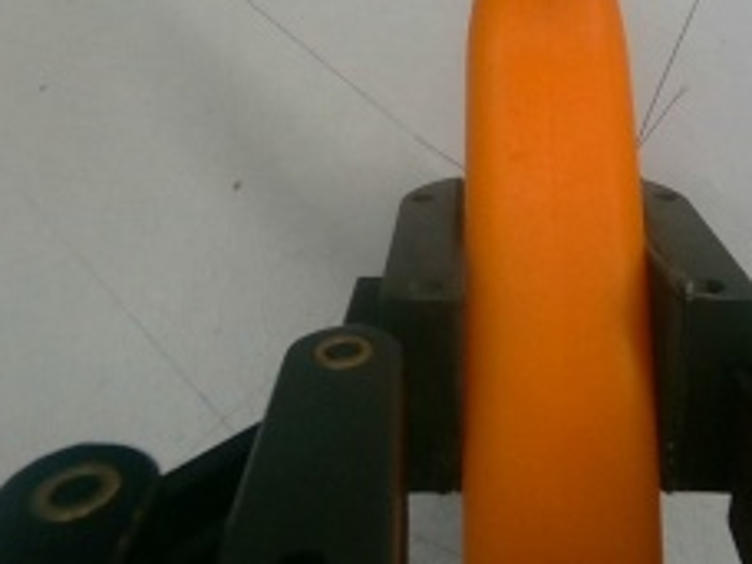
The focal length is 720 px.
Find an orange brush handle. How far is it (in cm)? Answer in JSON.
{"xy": [559, 486], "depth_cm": 7.6}
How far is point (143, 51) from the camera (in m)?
0.232
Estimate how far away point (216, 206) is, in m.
0.207
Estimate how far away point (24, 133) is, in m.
0.218
